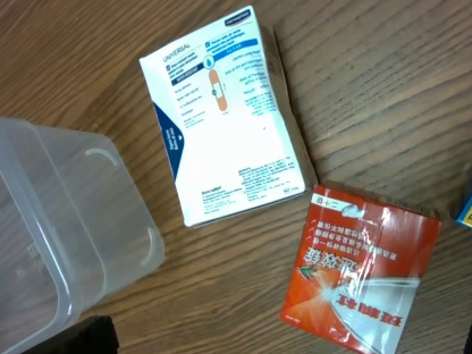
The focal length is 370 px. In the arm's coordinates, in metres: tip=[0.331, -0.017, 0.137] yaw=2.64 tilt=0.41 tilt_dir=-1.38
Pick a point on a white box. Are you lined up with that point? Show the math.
White box: at (242, 169)
Going straight down, the gripper lands at: (343, 240)
Error right in the picture: about -0.058 m
Error up in the picture: about 0.039 m
Picture right, in the arm's axes = (cos(yaw), sin(yaw)) = (cos(2.64), sin(2.64)) = (-0.877, 0.481)
Picture up, in the arm's axes = (-sin(yaw), cos(yaw)) = (-0.481, -0.877)
Move = error right * picture right + error up * picture up = -0.058 * (-0.877, 0.481) + 0.039 * (-0.481, -0.877) = (0.032, -0.062) m
New position = tip + move = (0.331, -0.017) + (0.032, -0.062) = (0.363, -0.079) m
Length of the move = sqrt(0.032^2 + (-0.062)^2) = 0.070 m
Lined up (within 0.02 m)? 0.070 >= 0.02, so no
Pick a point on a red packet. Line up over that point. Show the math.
Red packet: at (369, 241)
Going straight down, the gripper lands at: (343, 240)
Error right in the picture: about 0.014 m
Error up in the picture: about 0.001 m
Picture right, in the arm's axes = (cos(yaw), sin(yaw)) = (cos(2.64), sin(2.64)) = (-0.877, 0.481)
Picture up, in the arm's axes = (-sin(yaw), cos(yaw)) = (-0.481, -0.877)
Move = error right * picture right + error up * picture up = 0.014 * (-0.877, 0.481) + 0.001 * (-0.481, -0.877) = (-0.013, 0.006) m
New position = tip + move = (0.331, -0.017) + (-0.013, 0.006) = (0.318, -0.011) m
Length of the move = sqrt((-0.013)^2 + 0.006^2) = 0.014 m
Already lined up (within 0.02 m)? 0.014 < 0.02, so yes
